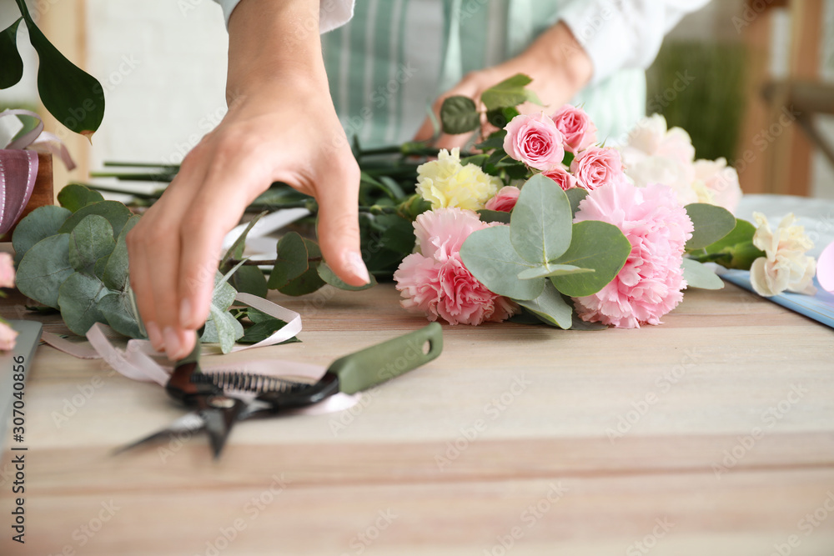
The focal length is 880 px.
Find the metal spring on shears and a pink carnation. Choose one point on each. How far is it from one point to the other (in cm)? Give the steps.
Metal spring on shears: at (247, 382), depth ~ 37.2 cm
Pink carnation: at (645, 258), depth ~ 45.6 cm
Offset across the image ~ 19.8 cm
Depth offset = 45.6 - 37.2 = 8.4 cm
Distance = sqrt(offset across the image**2 + depth offset**2) = sqrt(19.8**2 + 8.4**2) = 21.5 cm
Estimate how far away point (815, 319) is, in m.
0.51
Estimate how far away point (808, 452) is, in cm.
35.3
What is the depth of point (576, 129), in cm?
51.2
